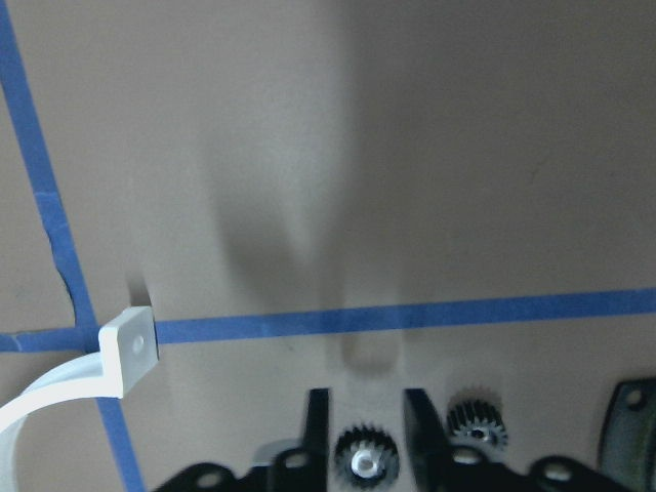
Operator: Looking at this photo, would you say the point at (315, 419) is nearer to the camera than the point at (502, 314)? Yes or no?
Robot: yes
Operator: Looking at this photo, would you say the point at (575, 47) is nearer to the camera than the point at (558, 333)? Yes or no?
Robot: yes
Operator: Looking at this photo, would you say the point at (432, 104) is nearer to the camera than the point at (580, 454)? Yes or no?
Robot: yes
